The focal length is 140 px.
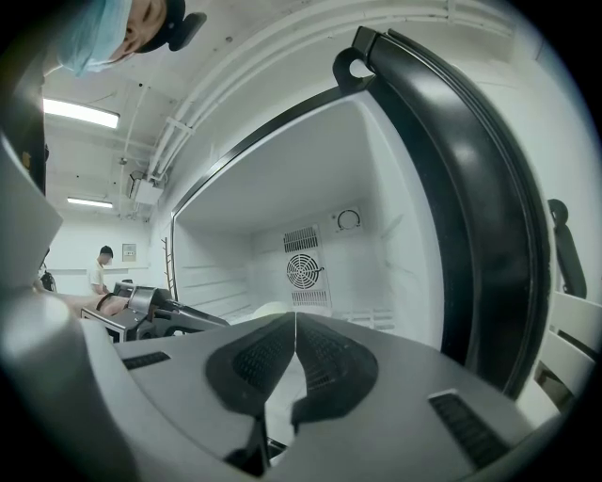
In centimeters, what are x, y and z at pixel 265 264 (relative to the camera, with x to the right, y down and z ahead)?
(-8.6, 6.2, 38.1)

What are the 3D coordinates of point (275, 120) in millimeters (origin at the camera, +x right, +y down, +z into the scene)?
(-23, -126, 120)

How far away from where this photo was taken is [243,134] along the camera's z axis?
1.244m

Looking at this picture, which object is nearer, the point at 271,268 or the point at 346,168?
the point at 346,168

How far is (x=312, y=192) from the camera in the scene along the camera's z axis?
236mm

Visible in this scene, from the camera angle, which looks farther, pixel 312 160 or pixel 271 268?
pixel 271 268

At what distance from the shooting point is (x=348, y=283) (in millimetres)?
276

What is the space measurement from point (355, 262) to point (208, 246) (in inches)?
12.95

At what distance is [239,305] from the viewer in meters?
0.345

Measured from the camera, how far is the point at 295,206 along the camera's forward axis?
0.287 metres

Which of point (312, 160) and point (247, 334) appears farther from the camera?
point (312, 160)

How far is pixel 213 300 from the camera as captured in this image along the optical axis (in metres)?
0.286

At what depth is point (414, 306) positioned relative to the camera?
0.274 ft

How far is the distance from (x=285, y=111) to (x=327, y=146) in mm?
57

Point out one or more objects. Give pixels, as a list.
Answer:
- distant person (97, 267)

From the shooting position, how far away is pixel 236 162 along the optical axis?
0.146 meters

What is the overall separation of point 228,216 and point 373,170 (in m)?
0.268

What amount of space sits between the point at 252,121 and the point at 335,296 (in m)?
1.737
